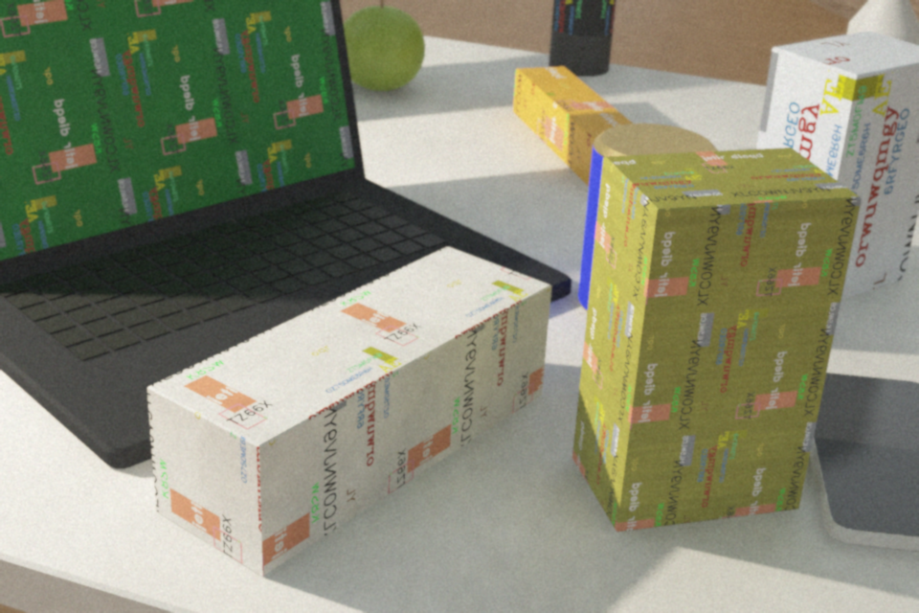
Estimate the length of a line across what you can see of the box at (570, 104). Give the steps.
Physical size ≈ 6.0 cm
Opposite edges: (542, 140), (586, 85)
Apparent size = sqrt((586 - 542)^2 + (140 - 85)^2) = 70 px
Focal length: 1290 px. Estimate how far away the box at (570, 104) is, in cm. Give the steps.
Distance = focal length * physical size / apparent size = 1290 * 6.0 / 70 = 110.6 cm
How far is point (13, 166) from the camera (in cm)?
78.1
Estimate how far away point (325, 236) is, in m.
0.856
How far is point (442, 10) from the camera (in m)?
4.618
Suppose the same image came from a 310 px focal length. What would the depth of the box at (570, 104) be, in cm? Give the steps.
Distance = focal length * physical size / apparent size = 310 * 6.0 / 70 = 26.6 cm
